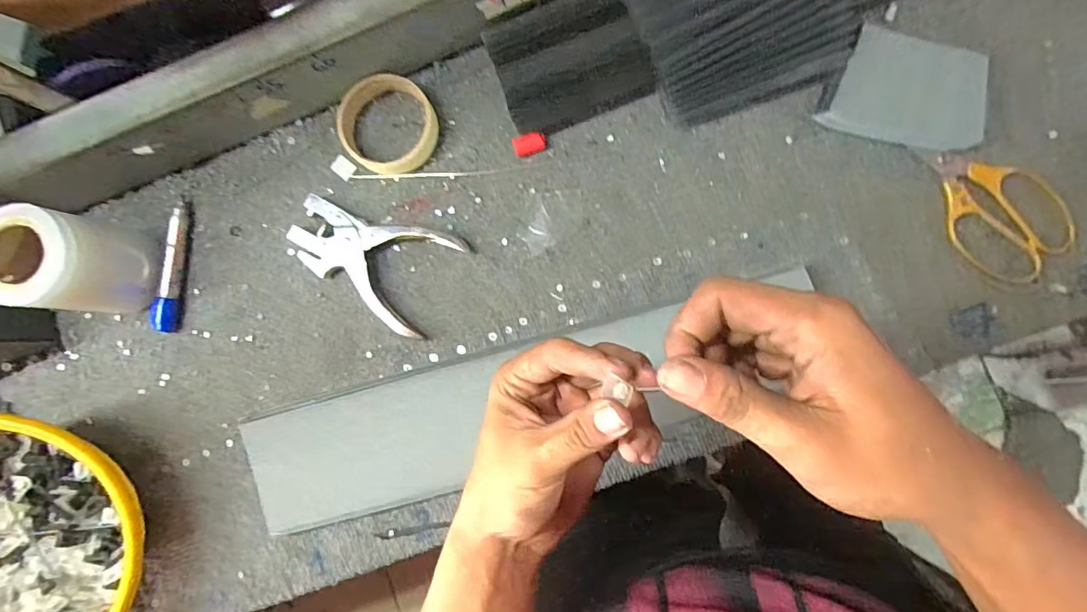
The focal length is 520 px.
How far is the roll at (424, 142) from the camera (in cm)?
47.0
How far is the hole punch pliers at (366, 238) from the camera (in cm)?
46.6
